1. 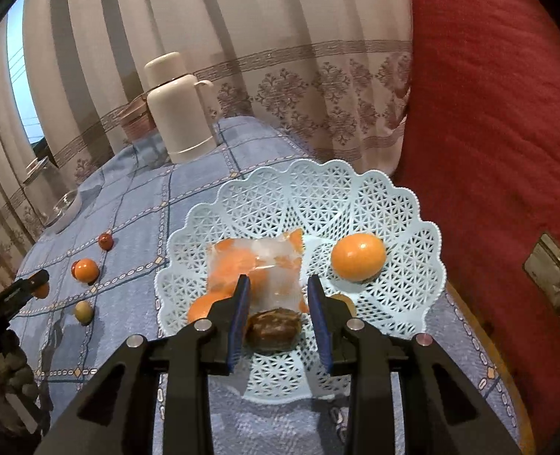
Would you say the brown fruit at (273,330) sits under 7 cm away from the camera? No.
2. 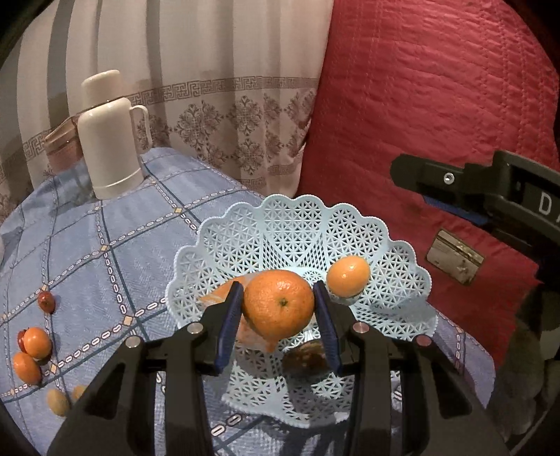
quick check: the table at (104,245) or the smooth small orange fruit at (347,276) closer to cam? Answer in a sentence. The smooth small orange fruit is nearer the lens.
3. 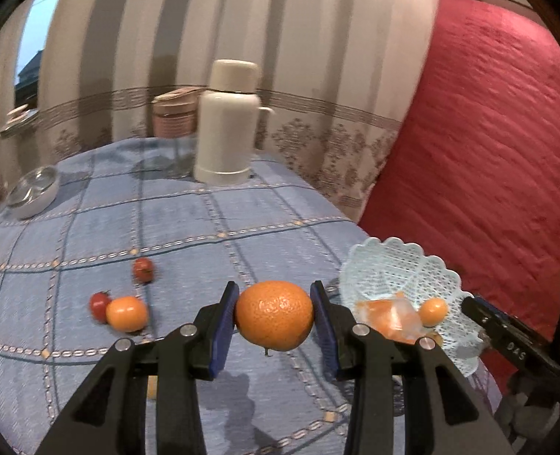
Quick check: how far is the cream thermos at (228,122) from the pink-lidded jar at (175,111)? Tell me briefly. Just about 10 cm.
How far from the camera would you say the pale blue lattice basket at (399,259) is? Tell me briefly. 29 cm or so.
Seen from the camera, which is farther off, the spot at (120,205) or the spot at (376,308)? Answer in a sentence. The spot at (120,205) sits farther back.
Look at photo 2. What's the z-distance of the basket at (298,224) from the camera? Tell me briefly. Close to 24 cm.
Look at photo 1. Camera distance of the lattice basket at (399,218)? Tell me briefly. Looks like 18 cm.
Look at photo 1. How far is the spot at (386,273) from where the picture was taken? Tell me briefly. Looks like 17 cm.
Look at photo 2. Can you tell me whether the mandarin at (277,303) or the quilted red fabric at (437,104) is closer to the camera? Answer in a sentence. The nearer one is the mandarin.
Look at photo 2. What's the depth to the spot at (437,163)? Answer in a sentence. I'd estimate 7 cm.
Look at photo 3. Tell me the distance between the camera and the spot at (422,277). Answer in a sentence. That's 28 cm.
